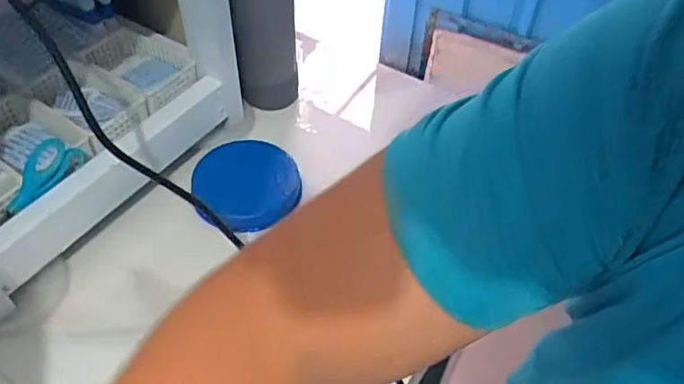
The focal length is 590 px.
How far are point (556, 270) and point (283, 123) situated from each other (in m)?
0.54

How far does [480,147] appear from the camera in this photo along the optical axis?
262mm

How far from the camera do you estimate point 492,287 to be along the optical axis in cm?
25.2

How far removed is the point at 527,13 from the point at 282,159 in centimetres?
127.1

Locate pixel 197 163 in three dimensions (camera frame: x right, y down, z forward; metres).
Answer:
(-0.166, -0.033, 0.682)

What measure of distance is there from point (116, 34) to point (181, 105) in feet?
0.46

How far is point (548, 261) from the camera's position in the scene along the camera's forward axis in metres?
0.25

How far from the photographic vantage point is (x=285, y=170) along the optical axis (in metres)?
0.66

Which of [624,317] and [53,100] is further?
[53,100]

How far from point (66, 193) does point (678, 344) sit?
0.51 m

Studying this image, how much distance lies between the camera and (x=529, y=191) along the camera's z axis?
0.823ft

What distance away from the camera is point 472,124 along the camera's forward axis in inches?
10.56

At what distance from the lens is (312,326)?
10.28 inches

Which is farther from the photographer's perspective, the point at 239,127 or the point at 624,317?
the point at 239,127

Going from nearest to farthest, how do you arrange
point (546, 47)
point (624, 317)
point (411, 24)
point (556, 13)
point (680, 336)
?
point (680, 336), point (624, 317), point (546, 47), point (556, 13), point (411, 24)

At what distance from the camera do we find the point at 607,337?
0.834ft

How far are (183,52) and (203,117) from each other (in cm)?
9.3

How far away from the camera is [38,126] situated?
62.1cm

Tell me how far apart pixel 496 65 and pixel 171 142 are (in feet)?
4.97

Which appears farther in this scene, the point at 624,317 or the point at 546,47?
the point at 546,47

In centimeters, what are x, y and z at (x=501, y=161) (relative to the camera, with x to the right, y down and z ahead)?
(6.9, -1.3, 25.7)

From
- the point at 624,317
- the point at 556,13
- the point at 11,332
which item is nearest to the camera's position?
the point at 624,317

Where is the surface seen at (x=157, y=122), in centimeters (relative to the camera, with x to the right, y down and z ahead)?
(-19.4, -7.3, 62.1)
